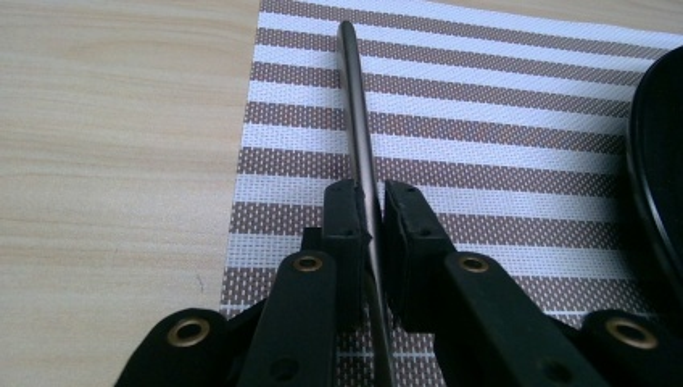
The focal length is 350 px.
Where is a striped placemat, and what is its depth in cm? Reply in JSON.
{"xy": [498, 89], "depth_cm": 16.4}
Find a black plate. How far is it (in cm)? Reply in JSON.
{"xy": [656, 124], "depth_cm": 13.1}
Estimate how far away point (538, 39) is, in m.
0.187
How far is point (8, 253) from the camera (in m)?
0.103
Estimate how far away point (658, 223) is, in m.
0.105
